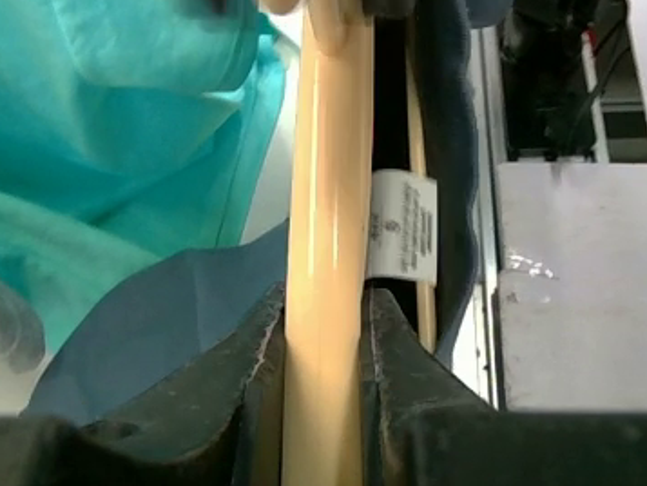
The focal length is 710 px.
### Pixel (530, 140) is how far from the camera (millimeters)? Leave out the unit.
553

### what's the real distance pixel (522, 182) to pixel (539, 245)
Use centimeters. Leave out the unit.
5.5

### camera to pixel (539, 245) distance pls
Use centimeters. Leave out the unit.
51.9

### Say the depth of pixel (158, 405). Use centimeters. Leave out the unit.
8.6

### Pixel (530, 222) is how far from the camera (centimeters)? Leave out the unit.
52.8

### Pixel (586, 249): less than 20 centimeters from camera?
No

